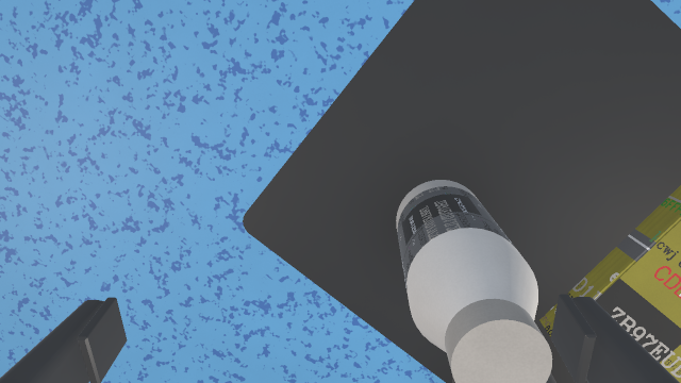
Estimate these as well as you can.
closer to camera (the bottle @ [470, 287] vs the surface at [336, 271]): the bottle @ [470, 287]
3D distance between the surface at [215, 83] and the bottle @ [470, 287]: 17 cm
the surface at [215, 83] depth (from camera): 26 cm
the surface at [666, 225] camera distance: 25 cm
the surface at [512, 148] depth from viewpoint: 26 cm
the surface at [342, 177] z distance from camera: 27 cm
